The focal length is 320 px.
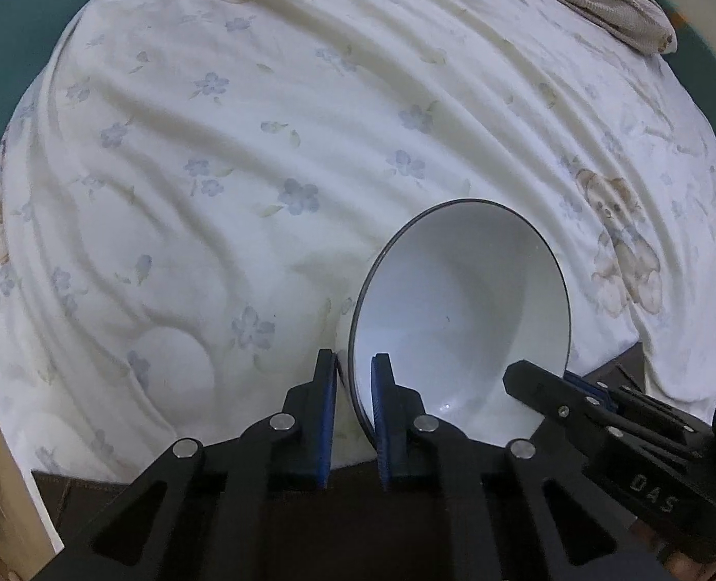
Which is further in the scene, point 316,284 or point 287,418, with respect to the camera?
point 316,284

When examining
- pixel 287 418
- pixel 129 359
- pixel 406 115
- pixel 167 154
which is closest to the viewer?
pixel 287 418

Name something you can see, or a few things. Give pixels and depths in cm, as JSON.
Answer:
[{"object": "rumpled white bedsheet", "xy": [247, 158], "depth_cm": 16.3}]

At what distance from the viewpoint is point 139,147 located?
151mm

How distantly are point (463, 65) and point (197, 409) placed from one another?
29.9 centimetres

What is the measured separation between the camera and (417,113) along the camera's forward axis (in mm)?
185

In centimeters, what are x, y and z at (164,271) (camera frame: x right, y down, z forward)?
(-10.2, -0.9, 14.6)

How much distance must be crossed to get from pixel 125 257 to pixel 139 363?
5.9 cm

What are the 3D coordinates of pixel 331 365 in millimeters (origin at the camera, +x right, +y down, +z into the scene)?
(-9, 26, 107)

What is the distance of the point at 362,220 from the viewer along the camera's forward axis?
16.9 centimetres

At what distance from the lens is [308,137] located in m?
0.172

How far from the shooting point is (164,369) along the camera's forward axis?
13.7 cm

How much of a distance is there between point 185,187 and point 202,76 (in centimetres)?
8.9

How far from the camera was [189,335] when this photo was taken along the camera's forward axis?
143 mm

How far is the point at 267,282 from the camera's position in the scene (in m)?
0.154

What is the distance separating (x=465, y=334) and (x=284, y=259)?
4.03 inches

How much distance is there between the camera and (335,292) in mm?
159

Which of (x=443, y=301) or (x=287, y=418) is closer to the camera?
(x=287, y=418)
